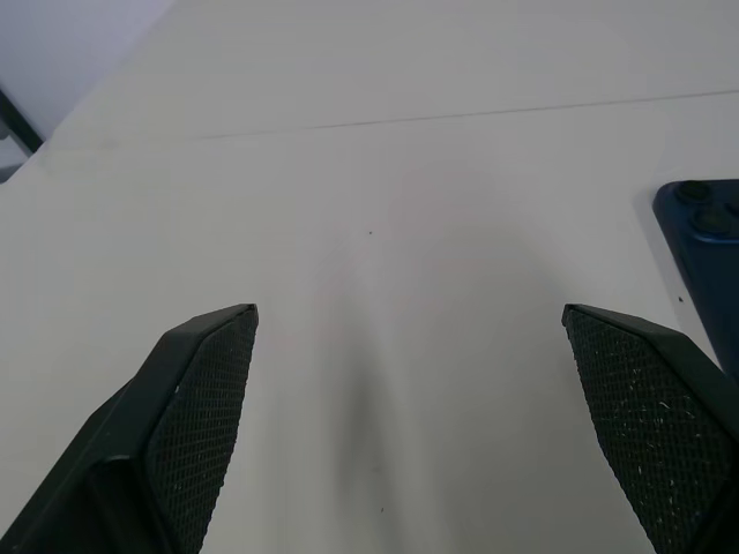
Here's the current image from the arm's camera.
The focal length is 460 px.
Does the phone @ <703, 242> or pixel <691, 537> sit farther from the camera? the phone @ <703, 242>
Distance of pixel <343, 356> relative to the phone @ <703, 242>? 141mm
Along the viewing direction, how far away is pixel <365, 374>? 162mm
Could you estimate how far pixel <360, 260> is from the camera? 198mm
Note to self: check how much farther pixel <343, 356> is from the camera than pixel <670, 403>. 102mm
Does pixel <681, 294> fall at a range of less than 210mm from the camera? yes
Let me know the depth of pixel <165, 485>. 60mm
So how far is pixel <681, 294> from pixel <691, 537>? 130mm
